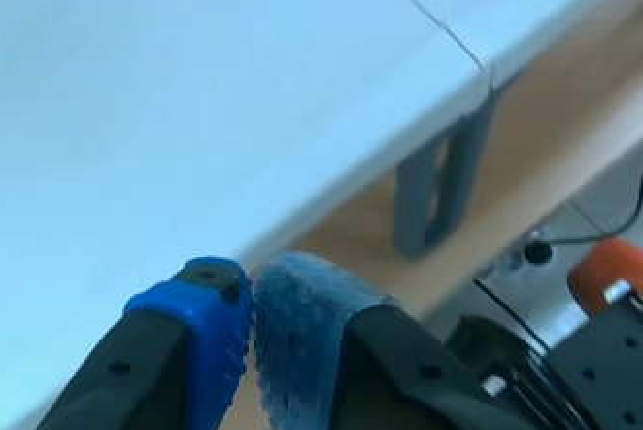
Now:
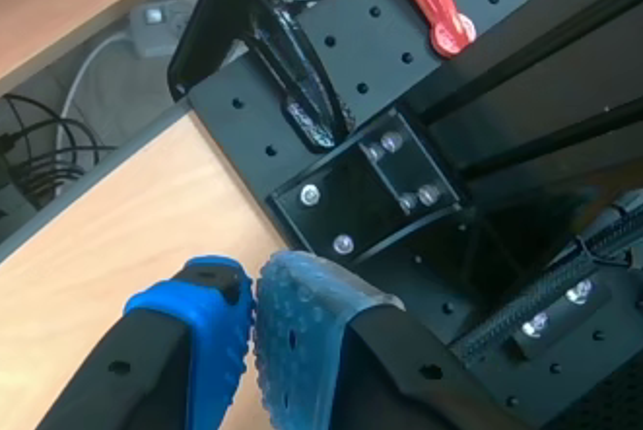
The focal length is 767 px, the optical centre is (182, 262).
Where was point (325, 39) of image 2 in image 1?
[583, 373]
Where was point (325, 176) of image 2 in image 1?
out of view
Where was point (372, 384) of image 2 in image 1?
on the gripper
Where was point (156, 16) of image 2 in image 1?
hidden
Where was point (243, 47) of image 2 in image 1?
[501, 378]
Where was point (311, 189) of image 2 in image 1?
out of view
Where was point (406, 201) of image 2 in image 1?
out of view
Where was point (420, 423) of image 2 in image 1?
on the gripper
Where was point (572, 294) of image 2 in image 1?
out of view
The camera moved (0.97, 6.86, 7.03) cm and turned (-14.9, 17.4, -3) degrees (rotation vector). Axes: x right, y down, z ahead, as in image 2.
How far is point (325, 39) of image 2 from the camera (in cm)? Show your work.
In image 1: (583, 373)
Lens distortion: small
With the camera's turn undone = (583, 373) rotated by (14.9, -17.4, 3) degrees = (317, 183)
Shift in y = 183 − 39 = 144 px
Pixels from centre = 183 − 262 = -79 px
Depth = (focal length × move down − pixels from centre × move ahead) ÷ shift = (767 × 6.86 − (-79) × 7.03) ÷ 144 = (5261.62 − (-555.37)) ÷ 144 = 5816.99 ÷ 144 = 40.4 cm
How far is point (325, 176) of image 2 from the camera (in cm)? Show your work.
In image 1: out of view, so can't triangulate
Depth ≈ 38.7 cm
